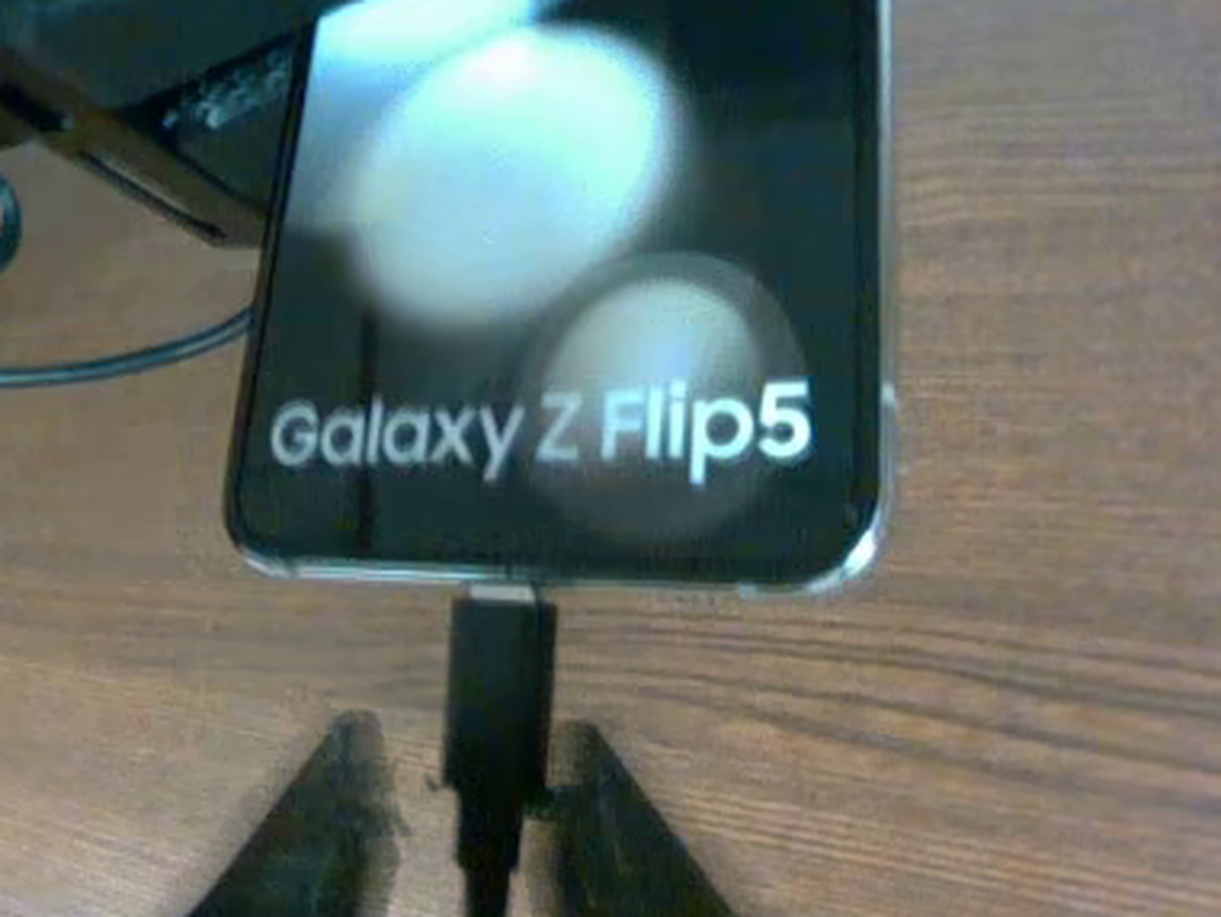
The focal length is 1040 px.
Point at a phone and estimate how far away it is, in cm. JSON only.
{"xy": [565, 383], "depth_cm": 9.4}
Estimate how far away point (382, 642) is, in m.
0.342
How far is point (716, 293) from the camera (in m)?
0.092
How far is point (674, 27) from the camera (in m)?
0.105
